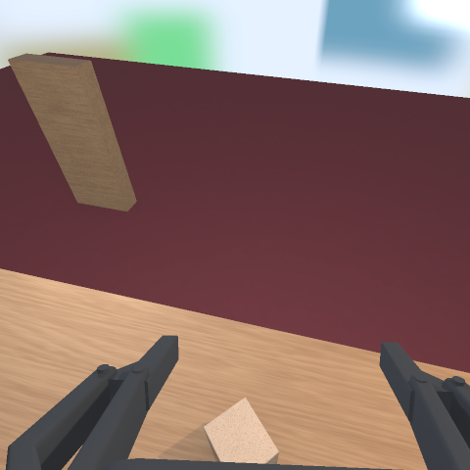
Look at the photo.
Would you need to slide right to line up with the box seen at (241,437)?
no
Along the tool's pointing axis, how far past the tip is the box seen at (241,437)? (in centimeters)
19.0 cm
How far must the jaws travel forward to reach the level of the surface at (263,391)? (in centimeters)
29.7 cm
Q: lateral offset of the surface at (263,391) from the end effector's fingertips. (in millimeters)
left by 26 mm
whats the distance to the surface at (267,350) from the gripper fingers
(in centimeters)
41.0 cm
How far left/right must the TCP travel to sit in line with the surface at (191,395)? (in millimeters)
left by 139 mm
